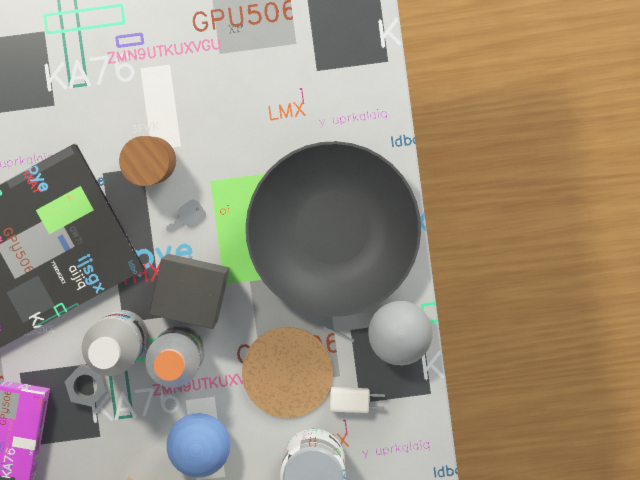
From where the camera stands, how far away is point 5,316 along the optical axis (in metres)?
1.874

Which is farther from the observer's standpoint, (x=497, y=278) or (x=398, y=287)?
(x=497, y=278)

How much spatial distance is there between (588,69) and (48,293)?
975 millimetres

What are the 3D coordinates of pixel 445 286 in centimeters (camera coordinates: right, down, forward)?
(17.8, 6.6, 254.0)

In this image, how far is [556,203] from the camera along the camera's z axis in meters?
2.533

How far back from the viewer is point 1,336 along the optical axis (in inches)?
73.83

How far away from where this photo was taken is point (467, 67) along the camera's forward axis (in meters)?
2.524

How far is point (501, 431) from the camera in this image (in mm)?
2550

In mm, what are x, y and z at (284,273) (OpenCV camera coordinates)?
(-37, 35, 1871)

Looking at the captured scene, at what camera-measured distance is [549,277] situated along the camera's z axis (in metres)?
2.539

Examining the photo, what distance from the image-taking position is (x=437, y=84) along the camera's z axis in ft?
8.285

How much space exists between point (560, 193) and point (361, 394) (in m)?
0.757

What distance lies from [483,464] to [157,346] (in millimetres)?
881

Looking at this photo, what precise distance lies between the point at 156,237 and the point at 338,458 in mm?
306

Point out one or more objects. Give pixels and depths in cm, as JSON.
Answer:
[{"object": "bottle", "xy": [115, 343], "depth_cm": 173.6}, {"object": "bowl", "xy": [333, 229], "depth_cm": 188.2}]

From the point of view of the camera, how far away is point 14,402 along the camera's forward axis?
1856 mm
